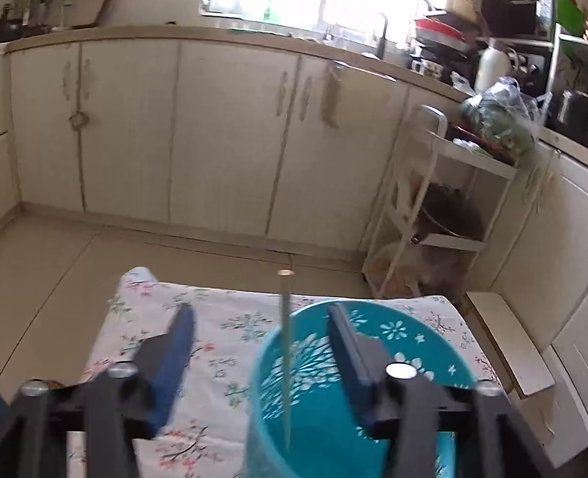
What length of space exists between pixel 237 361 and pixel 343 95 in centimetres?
74.0

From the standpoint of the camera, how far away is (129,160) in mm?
942

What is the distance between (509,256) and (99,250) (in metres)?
1.43

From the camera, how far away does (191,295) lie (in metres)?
0.36

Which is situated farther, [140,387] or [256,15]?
[256,15]

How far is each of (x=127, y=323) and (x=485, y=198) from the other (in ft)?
3.71

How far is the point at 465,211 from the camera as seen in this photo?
0.98 m

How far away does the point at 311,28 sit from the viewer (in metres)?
1.21

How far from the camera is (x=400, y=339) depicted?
0.18 meters

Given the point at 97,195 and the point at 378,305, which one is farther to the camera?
the point at 97,195

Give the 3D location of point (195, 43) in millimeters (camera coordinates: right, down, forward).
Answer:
(-282, -590, 767)

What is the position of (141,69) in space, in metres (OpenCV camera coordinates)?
(-0.465, -0.534, 0.784)

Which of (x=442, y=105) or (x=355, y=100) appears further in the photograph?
(x=442, y=105)

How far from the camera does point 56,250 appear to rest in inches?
35.83

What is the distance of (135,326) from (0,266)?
985 mm

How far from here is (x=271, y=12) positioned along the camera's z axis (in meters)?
1.17

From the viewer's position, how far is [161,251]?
1.07m
